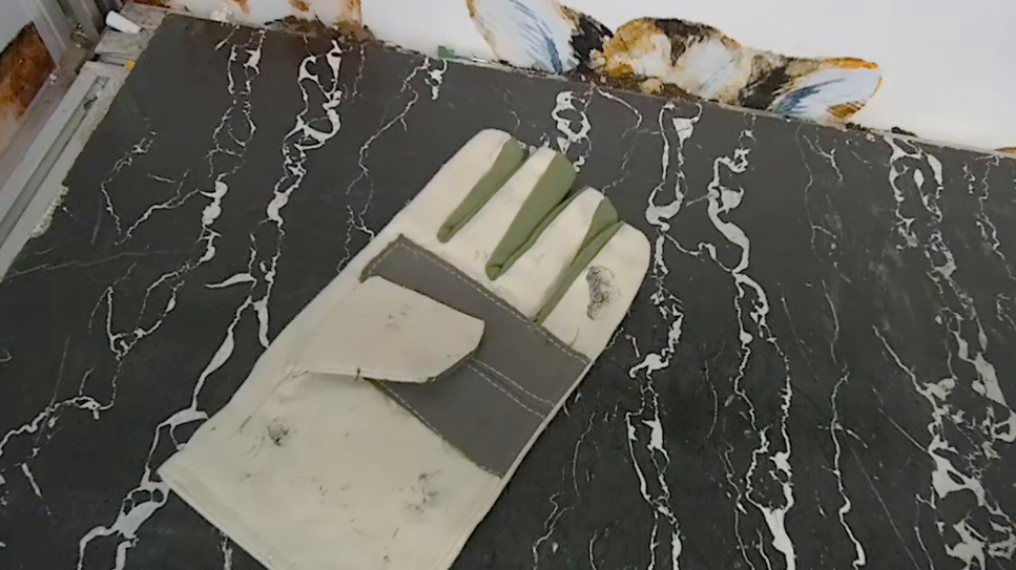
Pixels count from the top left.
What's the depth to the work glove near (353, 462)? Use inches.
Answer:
12.6
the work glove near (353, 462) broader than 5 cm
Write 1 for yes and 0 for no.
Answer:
1
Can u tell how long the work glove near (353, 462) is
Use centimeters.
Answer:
24.0
